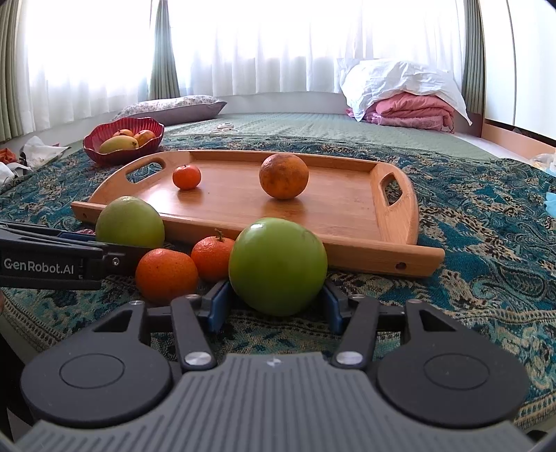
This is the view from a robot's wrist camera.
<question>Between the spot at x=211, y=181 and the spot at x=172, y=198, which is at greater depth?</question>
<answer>The spot at x=211, y=181.</answer>
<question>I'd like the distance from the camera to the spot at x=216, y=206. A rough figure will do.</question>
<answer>11 inches.</answer>
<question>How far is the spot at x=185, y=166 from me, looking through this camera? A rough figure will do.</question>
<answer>12 inches.</answer>
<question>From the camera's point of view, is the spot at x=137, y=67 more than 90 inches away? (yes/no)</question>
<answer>No.</answer>
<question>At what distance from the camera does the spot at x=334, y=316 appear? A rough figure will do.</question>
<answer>4 inches.</answer>
